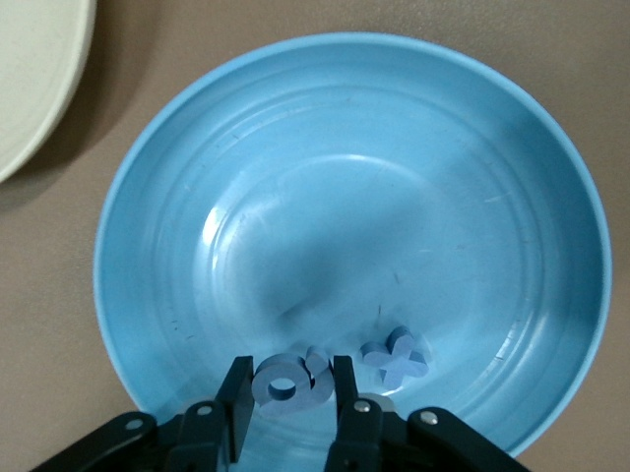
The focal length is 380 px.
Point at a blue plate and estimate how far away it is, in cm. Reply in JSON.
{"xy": [345, 167], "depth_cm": 15.4}
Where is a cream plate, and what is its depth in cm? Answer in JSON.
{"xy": [30, 69], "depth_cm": 14.7}
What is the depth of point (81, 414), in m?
0.198
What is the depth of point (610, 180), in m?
0.156
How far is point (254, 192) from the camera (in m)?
0.158
